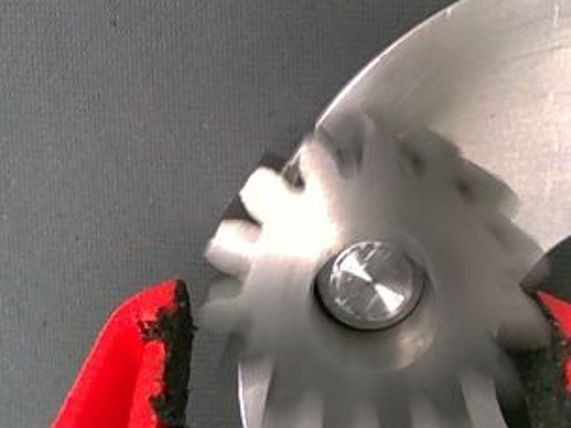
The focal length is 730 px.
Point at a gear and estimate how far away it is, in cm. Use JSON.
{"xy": [380, 213], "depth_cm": 9.4}
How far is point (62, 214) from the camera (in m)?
0.13
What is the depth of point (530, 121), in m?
0.11
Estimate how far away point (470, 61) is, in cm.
11.2
